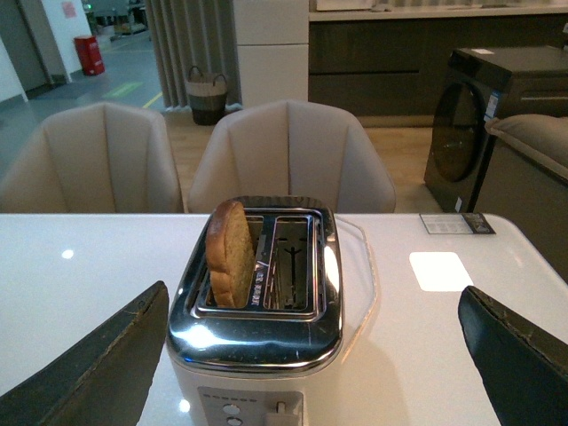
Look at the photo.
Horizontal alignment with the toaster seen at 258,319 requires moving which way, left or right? Left for the toaster seen at 258,319.
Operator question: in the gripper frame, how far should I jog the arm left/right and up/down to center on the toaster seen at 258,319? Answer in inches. It's 1.1 inches left and 5.8 inches down.
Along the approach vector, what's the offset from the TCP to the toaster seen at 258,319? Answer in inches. About 5.2 inches, forward only.
